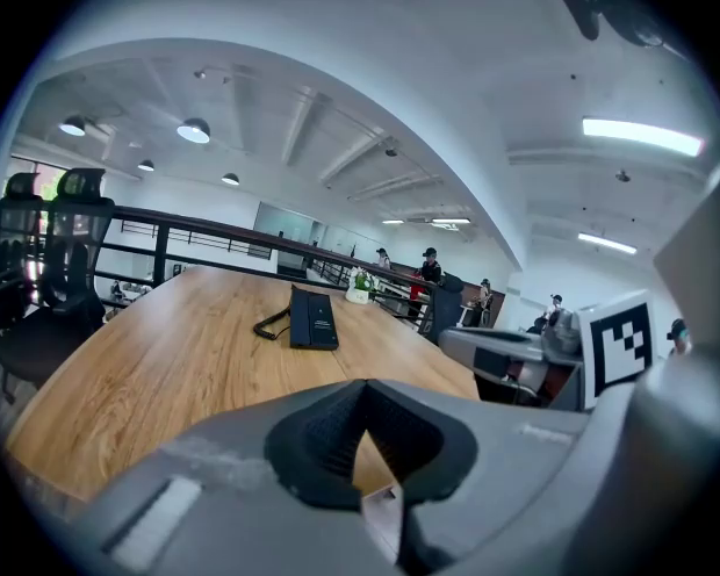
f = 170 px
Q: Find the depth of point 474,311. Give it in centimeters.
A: Close to 433 cm.
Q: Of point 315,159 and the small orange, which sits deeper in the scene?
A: I don't see the small orange anywhere in the frame.
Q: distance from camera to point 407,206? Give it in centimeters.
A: It's about 551 cm away.
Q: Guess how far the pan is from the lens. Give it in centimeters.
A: The camera can't see the pan from here.
